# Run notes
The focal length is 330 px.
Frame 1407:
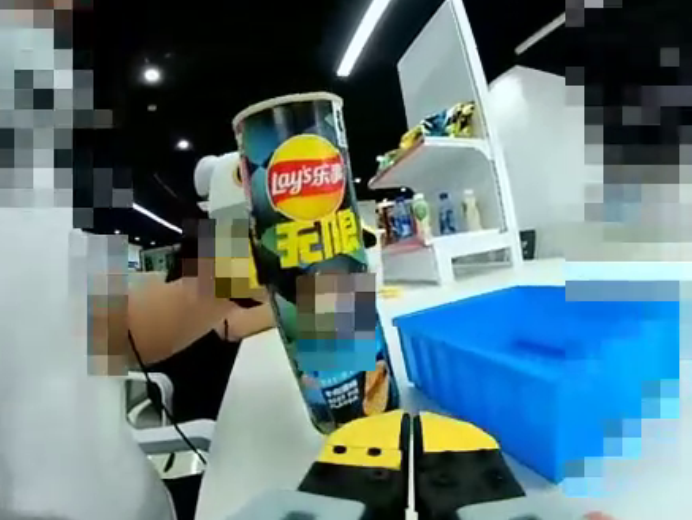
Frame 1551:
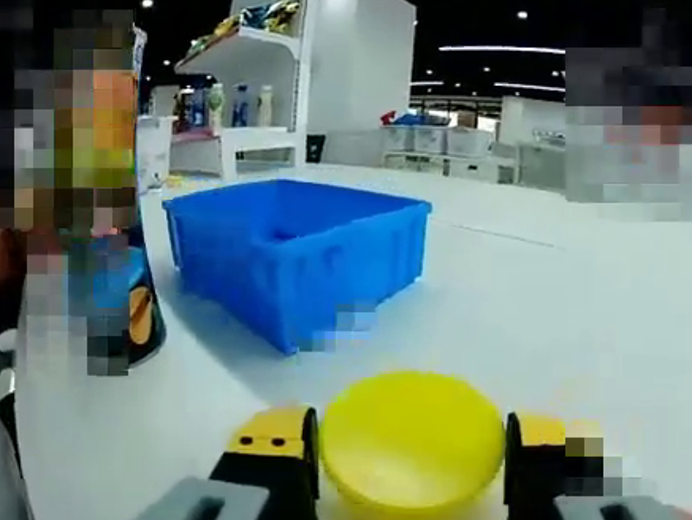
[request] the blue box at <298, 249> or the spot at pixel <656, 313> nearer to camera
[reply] The blue box at <298, 249>
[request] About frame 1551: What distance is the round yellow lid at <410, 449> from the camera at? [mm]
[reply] Roughly 86 millimeters
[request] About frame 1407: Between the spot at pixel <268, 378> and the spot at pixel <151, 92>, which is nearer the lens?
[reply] The spot at pixel <268, 378>
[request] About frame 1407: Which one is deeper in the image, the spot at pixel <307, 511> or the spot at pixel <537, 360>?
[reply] The spot at pixel <537, 360>
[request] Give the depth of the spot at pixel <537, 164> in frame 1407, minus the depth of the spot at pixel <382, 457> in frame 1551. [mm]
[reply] 2498 millimeters
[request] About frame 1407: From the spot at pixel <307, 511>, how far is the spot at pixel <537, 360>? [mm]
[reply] Roughly 320 millimeters
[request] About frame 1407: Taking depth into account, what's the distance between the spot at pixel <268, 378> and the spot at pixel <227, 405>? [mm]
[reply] Roughly 94 millimeters
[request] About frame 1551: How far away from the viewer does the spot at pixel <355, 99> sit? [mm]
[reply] Roughly 2846 millimeters
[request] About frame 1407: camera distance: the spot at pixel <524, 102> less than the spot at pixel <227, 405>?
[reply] No
